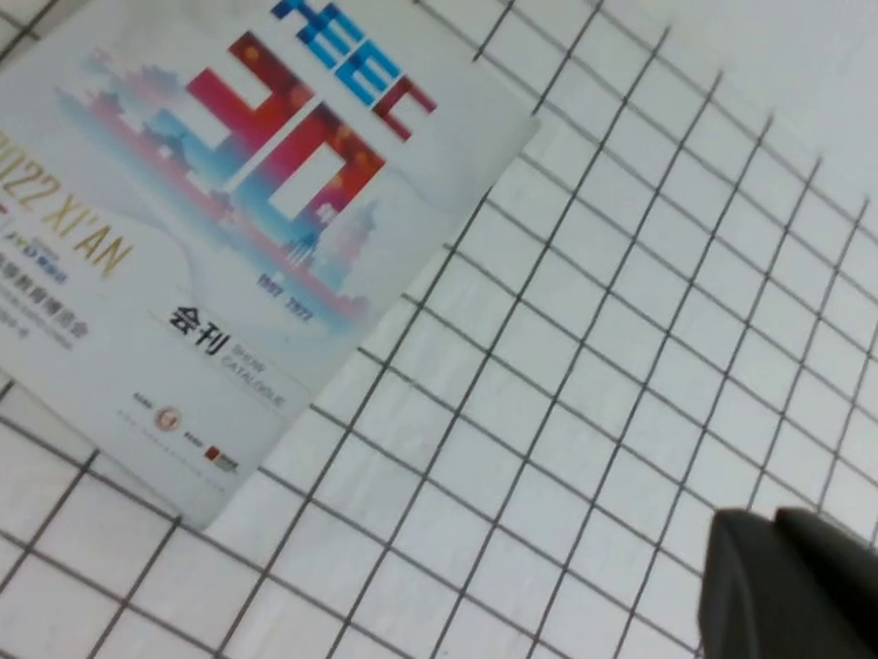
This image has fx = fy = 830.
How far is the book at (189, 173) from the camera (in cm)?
41.0
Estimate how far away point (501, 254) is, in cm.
49.8
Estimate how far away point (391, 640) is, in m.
0.423
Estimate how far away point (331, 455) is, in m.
0.434
